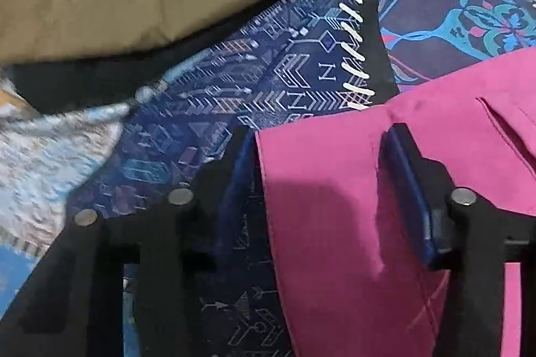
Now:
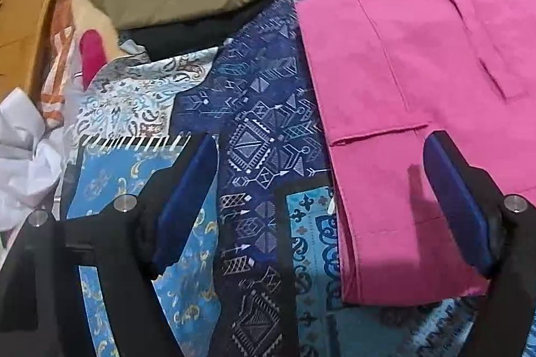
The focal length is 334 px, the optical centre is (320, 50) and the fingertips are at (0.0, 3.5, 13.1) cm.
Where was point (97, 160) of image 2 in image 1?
out of view
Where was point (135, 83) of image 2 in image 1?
[22, 141]
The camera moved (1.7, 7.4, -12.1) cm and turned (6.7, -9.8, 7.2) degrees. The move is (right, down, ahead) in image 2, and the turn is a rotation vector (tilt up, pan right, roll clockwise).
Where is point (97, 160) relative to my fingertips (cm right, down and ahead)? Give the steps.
Same point in image 1: out of view, so can't triangulate
Depth ≈ 23.7 cm
Right of the camera ≈ -19.9 cm
Down from the camera ≈ 9.9 cm
Offset = (right, down, depth) − fingertips = (-19.9, 9.9, 23.7) − (0.0, 3.5, 13.1) = (-19.9, 6.4, 10.6) cm
Is that point where the fingertips would close? no
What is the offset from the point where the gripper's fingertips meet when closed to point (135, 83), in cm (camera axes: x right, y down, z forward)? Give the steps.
Same point in image 1: (22, 141)
Lens distortion: too large to triangulate
Depth ≈ 28.9 cm
Right of the camera ≈ -18.1 cm
Down from the camera ≈ 3.2 cm
Offset = (right, down, depth) − fingertips = (-18.1, 3.2, 28.9) − (0.0, 3.5, 13.1) = (-18.1, -0.3, 15.8) cm
Is that point where the fingertips would close? no
